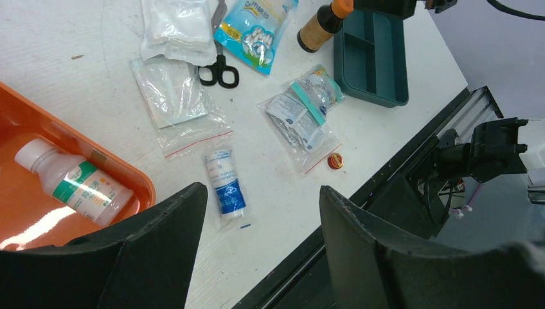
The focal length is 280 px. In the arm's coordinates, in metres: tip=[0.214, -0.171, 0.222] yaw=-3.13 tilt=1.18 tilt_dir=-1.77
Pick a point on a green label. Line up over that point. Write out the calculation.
Green label: at (74, 183)
Spot straight below the gripper: (188, 209)
Offset right in the image ≈ -0.112 m
Offset up in the image ≈ 0.017 m
Image right, in the arm's axes = (cos(yaw), sin(yaw)) = (cos(-3.13), sin(-3.13)) = (-1.000, -0.012)
Image up, in the arm's axes = (-sin(yaw), cos(yaw)) = (0.012, -1.000)
Move = offset right × image right + offset up × image up = -0.112 × (-1.000, -0.012) + 0.017 × (0.012, -1.000) = (0.112, -0.016) m
Goal = tip + move = (0.214, -0.171) + (0.112, -0.016) = (0.326, -0.187) m
Distance to move = √(0.112² + (-0.016)²) = 0.113 m
Lined up before moving (within 0.02 m)? 0.113 ≥ 0.02, so no
